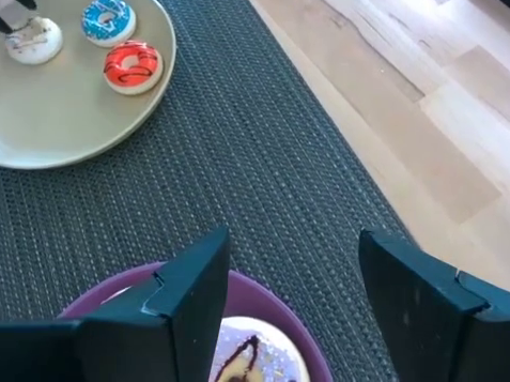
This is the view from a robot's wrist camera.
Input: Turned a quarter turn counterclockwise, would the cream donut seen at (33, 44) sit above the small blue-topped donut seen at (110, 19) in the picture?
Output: No
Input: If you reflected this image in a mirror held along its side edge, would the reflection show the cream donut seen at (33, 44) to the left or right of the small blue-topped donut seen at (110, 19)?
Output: Right
